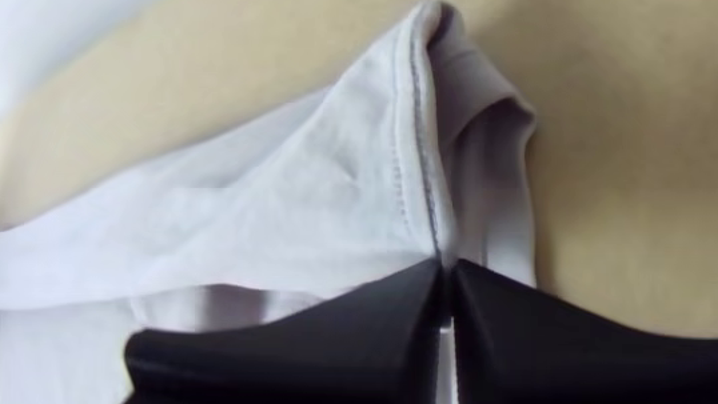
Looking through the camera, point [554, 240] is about 13.4 cm away.
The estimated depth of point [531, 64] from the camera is 15.4 cm.
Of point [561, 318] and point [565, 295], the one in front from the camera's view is point [561, 318].
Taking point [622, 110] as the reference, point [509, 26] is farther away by 3.0 cm.
